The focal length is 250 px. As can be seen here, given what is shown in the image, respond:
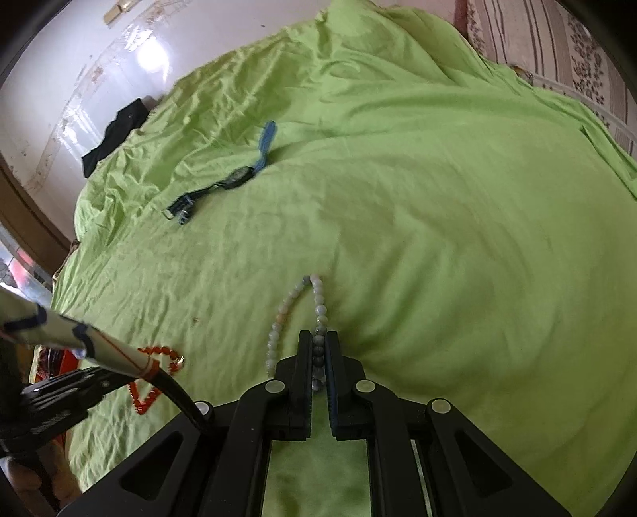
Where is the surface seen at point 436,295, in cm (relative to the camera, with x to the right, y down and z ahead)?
(6.1, 1.0, 11.0)

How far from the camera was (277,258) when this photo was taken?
0.180m

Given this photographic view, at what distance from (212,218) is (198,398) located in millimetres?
205

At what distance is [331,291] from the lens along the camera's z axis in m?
0.141

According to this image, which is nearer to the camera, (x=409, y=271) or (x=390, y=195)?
(x=409, y=271)

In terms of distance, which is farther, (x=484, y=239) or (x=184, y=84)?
(x=184, y=84)

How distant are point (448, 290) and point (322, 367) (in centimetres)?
7.4

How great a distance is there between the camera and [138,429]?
13.3 centimetres

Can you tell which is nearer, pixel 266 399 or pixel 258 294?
pixel 266 399

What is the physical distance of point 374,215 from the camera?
0.532ft

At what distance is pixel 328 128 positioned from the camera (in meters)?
0.260

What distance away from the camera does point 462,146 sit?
157 millimetres

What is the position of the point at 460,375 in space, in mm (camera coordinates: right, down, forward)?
(63, 44, 86)

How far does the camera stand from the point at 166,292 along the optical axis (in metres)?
0.219

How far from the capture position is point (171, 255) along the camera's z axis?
255 mm

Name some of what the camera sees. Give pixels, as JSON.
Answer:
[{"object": "pale green bead bracelet", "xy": [319, 305]}, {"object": "dark cloth", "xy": [116, 130]}]

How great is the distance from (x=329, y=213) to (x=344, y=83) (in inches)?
7.59

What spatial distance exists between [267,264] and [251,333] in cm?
5.5
